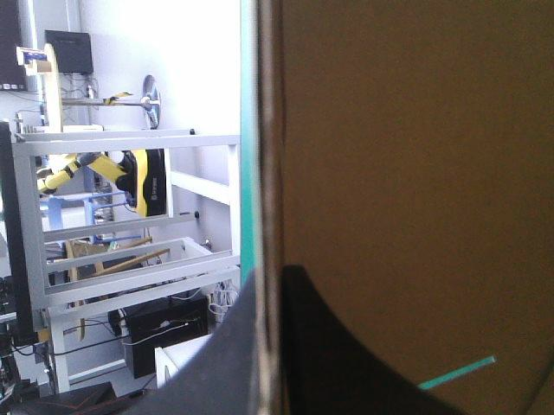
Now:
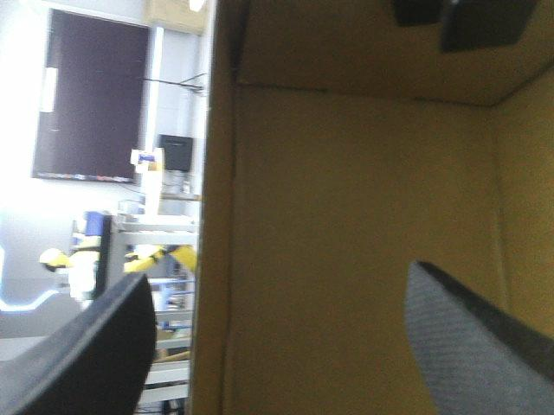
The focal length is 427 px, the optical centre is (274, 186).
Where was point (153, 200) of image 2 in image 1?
[54, 108]
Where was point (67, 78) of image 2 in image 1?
out of view
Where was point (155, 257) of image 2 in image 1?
[70, 170]
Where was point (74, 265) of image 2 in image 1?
out of view
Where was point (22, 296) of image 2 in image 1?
out of view
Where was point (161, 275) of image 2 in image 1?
[81, 190]
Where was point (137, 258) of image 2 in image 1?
[50, 172]
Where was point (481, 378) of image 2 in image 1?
on the gripper
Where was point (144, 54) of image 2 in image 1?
out of view
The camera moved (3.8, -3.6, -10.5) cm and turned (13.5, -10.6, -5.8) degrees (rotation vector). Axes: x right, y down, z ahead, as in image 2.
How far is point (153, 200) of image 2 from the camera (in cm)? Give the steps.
In image 1: (54, 108)
Lens distortion: small
With the camera's turn undone = (54, 108) rotated by (-13.5, 10.6, 5.8) degrees = (153, 195)
Parallax in y = 195 - 200 = -5 px, too small to triangulate
Depth by eye ≈ 356.0 cm
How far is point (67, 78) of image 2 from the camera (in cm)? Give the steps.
In image 1: out of view, so can't triangulate
Depth by eye ≈ 481.1 cm
